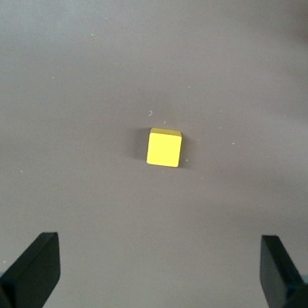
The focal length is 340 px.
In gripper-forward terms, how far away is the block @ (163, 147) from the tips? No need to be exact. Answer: Around 38 cm
